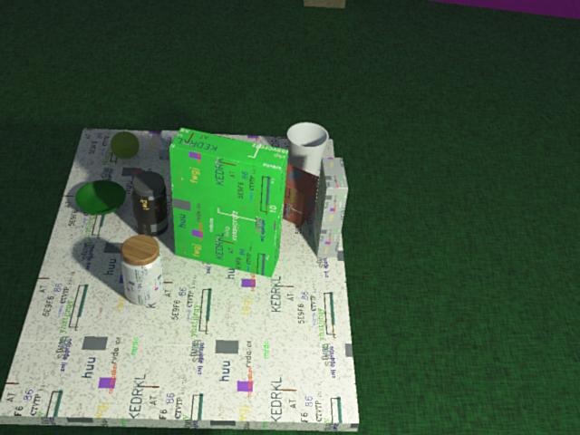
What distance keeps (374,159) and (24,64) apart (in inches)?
66.32

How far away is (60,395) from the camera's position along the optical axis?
122.6cm

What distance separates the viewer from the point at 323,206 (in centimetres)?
139.7

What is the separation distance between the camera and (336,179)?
4.527 feet

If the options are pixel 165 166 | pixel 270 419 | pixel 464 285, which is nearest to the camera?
pixel 270 419

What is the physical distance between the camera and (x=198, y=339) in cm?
132.7

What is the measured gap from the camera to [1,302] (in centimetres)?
241.6

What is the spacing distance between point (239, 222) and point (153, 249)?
0.17 meters

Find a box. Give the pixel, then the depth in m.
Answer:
(330, 207), 1.395 m

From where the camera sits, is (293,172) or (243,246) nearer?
(243,246)

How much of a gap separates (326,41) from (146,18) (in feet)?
3.07

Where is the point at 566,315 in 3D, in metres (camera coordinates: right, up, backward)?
(0.955, -0.339, -2.539)

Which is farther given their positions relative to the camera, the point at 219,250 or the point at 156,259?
the point at 219,250

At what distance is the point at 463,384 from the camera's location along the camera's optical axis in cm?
230.7

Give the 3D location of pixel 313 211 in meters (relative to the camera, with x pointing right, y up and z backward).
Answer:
(0.050, 0.013, -1.590)

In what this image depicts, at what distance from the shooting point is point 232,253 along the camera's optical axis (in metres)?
1.42

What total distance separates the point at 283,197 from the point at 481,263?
1.53 metres

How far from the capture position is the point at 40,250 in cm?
259.0
